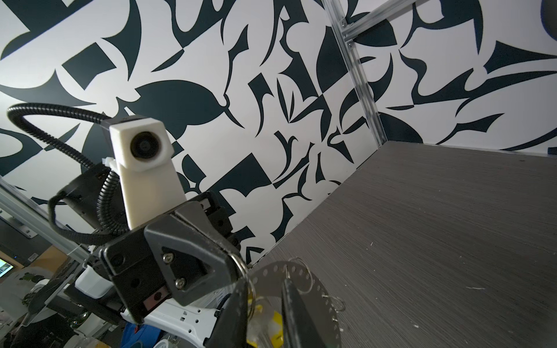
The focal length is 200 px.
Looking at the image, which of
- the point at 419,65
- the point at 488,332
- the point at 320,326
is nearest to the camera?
the point at 320,326

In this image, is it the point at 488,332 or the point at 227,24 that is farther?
the point at 227,24

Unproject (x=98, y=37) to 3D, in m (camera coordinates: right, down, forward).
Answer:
(-0.412, -0.323, 0.482)

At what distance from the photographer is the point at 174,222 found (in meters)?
0.149

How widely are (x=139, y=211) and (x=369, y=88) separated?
2.706 ft

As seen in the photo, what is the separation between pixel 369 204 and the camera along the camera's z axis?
594 mm

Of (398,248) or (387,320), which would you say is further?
(398,248)

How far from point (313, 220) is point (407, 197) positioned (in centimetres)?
28.1

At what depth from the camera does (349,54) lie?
684mm

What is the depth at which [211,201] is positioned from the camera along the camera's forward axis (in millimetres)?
207

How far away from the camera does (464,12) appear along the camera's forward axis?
1.372 feet

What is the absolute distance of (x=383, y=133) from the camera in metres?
0.800

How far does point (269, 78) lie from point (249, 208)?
1.389 ft

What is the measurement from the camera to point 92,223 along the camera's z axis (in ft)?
0.647

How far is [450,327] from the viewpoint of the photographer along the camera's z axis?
318 millimetres

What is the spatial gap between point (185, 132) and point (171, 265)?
0.510 m

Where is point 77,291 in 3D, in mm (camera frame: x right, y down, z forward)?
(-361, 208, 373)

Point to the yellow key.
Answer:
(276, 326)
